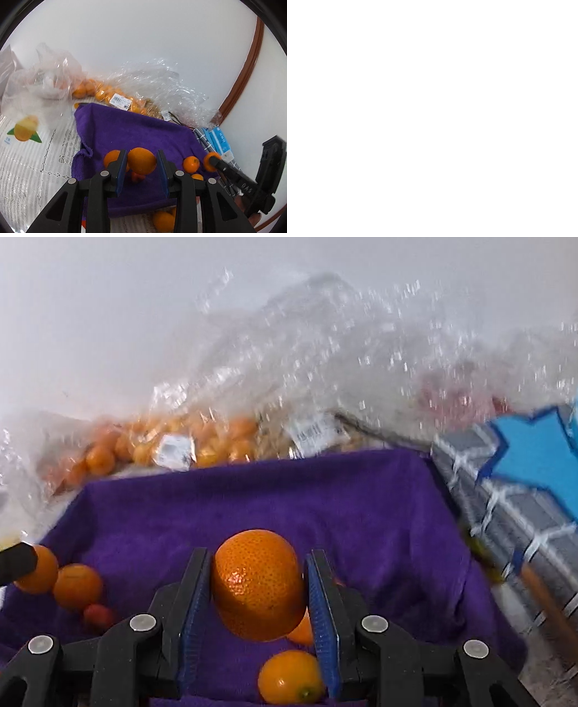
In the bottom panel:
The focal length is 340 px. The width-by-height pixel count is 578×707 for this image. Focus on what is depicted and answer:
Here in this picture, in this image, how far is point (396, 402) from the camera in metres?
0.332

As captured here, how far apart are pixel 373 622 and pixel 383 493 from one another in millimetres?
196

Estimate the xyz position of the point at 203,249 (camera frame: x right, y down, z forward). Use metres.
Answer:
(-0.098, -0.270, 0.343)

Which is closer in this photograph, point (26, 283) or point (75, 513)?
point (75, 513)

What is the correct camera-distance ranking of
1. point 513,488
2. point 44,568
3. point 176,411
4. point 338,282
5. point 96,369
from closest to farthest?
point 44,568
point 513,488
point 338,282
point 176,411
point 96,369

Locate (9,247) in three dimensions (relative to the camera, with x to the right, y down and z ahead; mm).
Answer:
(-440, -366, 318)

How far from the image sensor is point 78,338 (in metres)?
0.410

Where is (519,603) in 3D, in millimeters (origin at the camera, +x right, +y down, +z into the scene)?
(151, 83, 173)

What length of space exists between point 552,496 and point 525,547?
0.211ft

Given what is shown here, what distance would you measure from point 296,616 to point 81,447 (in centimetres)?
38.6

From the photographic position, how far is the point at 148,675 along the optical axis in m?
0.062

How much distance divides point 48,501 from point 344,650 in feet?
1.440

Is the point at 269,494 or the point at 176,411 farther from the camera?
the point at 176,411

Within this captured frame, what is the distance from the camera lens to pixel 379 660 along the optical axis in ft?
0.219

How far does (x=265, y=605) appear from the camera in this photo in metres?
0.100

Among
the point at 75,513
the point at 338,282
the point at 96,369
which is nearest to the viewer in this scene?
the point at 75,513

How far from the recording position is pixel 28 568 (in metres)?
0.145

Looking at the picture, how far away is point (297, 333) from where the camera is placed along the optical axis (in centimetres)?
36.5

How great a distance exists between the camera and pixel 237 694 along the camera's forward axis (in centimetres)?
16.1

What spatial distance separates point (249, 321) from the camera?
14.79 inches

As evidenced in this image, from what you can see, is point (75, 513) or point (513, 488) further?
point (75, 513)

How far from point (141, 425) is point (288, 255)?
280 mm

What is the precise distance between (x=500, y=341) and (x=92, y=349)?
55.3 cm
